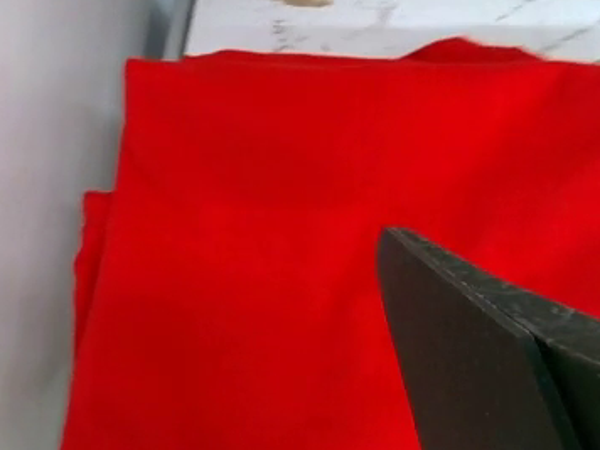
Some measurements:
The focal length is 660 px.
In this image, how far are the gripper's fingertips from the red cloth at (x=238, y=430)? Round it.
15 cm
